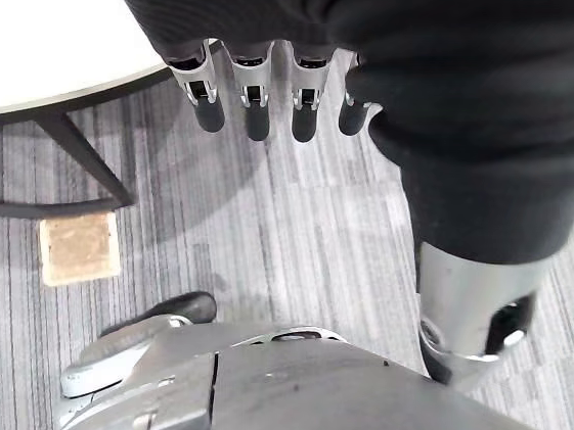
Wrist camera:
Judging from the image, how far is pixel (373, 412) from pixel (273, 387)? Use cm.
Approx. 4.9 centimeters.
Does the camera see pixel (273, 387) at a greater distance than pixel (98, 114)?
No.
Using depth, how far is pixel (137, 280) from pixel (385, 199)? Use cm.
Approx. 55.1 centimeters.
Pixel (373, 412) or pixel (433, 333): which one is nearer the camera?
Pixel (433, 333).
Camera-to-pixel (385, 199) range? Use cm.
Approx. 71.6 centimeters.
